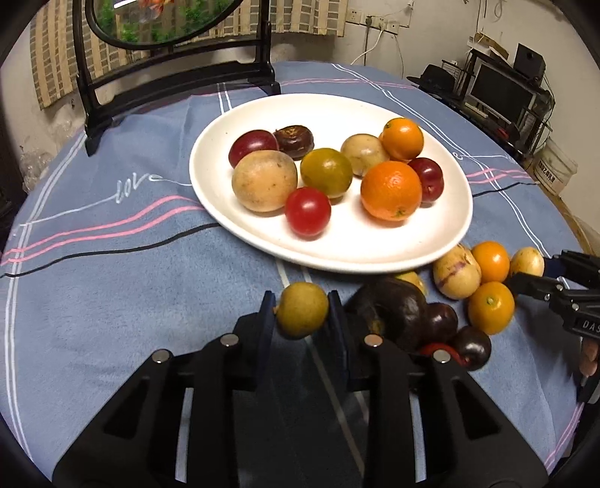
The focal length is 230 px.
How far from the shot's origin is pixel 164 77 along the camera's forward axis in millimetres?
284

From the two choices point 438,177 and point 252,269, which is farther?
point 438,177

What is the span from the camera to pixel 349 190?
0.189 metres

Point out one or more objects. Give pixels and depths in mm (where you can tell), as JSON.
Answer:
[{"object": "black-framed round mirror stand", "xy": [176, 86]}, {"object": "small yellow-green fruit", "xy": [302, 309], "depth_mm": 106}, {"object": "white oval plate", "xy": [443, 233], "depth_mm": 150}]

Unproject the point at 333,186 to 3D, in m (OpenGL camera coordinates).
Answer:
(0.023, 0.036, -0.158)

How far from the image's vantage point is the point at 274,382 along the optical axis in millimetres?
103

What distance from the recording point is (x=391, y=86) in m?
0.413

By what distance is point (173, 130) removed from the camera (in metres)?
0.246

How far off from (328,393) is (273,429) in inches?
1.40

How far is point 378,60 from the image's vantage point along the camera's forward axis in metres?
0.917

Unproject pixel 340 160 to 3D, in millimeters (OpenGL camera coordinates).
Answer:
(30, 56, -158)

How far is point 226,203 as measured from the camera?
156mm

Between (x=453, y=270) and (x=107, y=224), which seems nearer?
(x=453, y=270)

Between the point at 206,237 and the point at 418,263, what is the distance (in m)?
0.133

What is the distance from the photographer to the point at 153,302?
12.2 centimetres

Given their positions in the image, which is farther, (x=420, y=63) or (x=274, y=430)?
(x=420, y=63)

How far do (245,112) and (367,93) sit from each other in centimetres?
26.7

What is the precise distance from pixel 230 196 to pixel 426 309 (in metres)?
0.151
